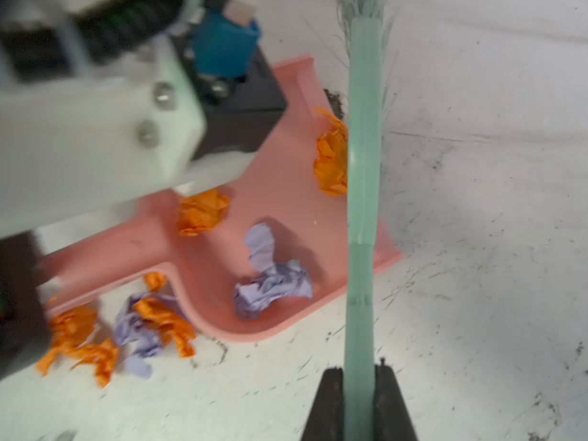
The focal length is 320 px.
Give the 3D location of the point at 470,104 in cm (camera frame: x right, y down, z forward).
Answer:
(13.7, -8.4, 22.6)

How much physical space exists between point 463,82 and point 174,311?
25.0cm

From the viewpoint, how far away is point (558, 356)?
196 millimetres

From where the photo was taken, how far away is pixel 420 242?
213 millimetres

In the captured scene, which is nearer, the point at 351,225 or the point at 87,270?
the point at 351,225

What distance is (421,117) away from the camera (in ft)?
0.743

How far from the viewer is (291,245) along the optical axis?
215 mm

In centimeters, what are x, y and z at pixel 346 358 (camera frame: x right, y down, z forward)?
(1.4, 3.3, 8.3)

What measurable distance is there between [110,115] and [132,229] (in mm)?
101

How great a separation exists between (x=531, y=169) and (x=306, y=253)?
180mm

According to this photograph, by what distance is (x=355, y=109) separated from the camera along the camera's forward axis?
91 millimetres

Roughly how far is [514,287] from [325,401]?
19.2 centimetres

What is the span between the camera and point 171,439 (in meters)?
0.206

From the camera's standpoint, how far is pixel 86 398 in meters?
0.212

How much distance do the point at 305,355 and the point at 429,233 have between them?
111 mm

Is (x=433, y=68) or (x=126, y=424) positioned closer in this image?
(x=126, y=424)

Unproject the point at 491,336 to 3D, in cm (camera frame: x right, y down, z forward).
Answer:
(13.3, 7.4, 20.1)

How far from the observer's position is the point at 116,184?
97 millimetres

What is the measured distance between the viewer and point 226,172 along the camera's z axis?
0.127m

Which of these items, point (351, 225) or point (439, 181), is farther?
point (439, 181)

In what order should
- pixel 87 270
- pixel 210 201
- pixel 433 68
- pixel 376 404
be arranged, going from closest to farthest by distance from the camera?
pixel 376 404
pixel 87 270
pixel 210 201
pixel 433 68

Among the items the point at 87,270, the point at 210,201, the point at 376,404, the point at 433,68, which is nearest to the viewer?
the point at 376,404

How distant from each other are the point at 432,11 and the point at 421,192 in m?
0.144
